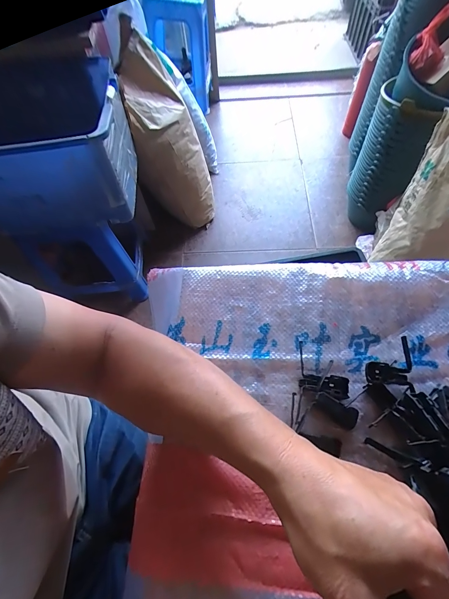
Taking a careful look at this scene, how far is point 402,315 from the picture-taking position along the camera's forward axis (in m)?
0.33

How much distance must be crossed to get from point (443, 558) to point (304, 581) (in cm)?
14.9

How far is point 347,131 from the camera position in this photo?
5.572ft

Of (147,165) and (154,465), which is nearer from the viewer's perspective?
(154,465)

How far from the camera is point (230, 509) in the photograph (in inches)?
10.11

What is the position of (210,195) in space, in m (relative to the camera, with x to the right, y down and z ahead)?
(-0.065, -0.486, 1.335)

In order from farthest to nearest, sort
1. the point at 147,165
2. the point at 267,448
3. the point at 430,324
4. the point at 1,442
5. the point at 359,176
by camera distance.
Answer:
the point at 359,176, the point at 147,165, the point at 430,324, the point at 1,442, the point at 267,448

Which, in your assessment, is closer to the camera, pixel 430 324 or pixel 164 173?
pixel 430 324

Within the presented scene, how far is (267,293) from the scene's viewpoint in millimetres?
358

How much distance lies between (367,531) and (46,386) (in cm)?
26.1

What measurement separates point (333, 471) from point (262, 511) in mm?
121

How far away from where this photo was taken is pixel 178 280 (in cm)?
38.4

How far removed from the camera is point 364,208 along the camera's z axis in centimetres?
119.8

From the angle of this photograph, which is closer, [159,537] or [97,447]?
[159,537]

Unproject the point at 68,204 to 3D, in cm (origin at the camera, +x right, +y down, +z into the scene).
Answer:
(-39.6, -24.0, 72.1)

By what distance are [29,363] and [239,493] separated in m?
0.21

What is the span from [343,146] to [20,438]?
2.00m

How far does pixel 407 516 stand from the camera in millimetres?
153

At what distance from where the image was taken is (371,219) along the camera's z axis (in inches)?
47.10

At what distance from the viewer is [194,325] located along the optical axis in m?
0.34

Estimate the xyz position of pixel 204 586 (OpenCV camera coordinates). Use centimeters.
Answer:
(-1.7, 23.7, 23.5)

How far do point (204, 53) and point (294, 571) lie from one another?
2.33 metres

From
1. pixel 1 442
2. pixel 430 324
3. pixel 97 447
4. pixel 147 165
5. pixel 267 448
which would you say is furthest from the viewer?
pixel 147 165
